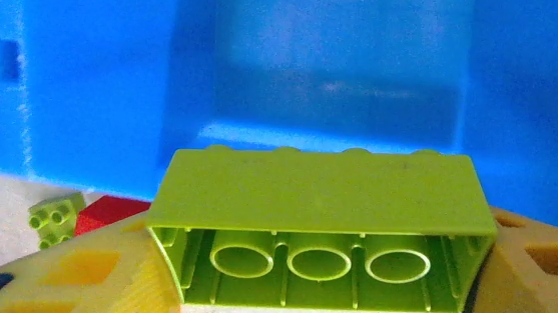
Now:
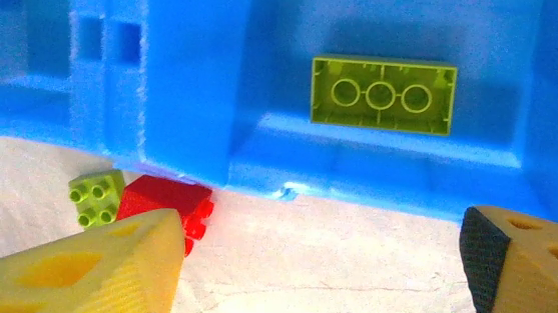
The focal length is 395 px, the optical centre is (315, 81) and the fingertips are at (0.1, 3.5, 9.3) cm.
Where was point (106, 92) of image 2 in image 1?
out of view
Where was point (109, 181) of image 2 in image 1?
[69, 205]
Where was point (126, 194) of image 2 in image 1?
[79, 217]
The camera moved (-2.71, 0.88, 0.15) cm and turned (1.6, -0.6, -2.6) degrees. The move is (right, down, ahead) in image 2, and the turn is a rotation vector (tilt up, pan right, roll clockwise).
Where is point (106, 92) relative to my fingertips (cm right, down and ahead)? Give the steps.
Same point in image 1: out of view, so can't triangulate
Estimated depth ≈ 10.4 cm
Right of the camera = (x − centre x) × depth / focal length = (106 − 315) × 10.4 / 395 = -5.5 cm
Down from the camera = (y − centre y) × depth / focal length = (92 − 81) × 10.4 / 395 = 0.3 cm
Offset = (right, down, depth) − fingertips = (-5.5, 0.3, 10.4) − (0.1, 3.5, 9.3) = (-5.6, -3.2, 1.1) cm
Between the fingers? no
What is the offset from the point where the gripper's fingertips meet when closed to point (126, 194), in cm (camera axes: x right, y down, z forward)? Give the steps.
Same point in image 1: (79, 217)
Lens distortion: small
Corrected for the turn = (79, 217) rotated by (-1.6, 0.6, 2.6) degrees = (76, 218)
Shift in x = 76 − 126 = -50 px
Pixels from centre = 76 − 315 = -239 px
Depth = (focal length × move right − pixels from centre × move ahead) / shift = (395 × (-2.71) − (-239) × 0.15) / (-50) = (-1070.45 − (-35.85)) / (-50) = -1034.6 / (-50) = 20.7 cm
Right of the camera ≈ -10.0 cm
Down from the camera ≈ 6.0 cm
Offset = (right, down, depth) − fingertips = (-10.0, 6.0, 20.7) − (0.1, 3.5, 9.3) = (-10.1, 2.5, 11.4) cm
Between the fingers? no
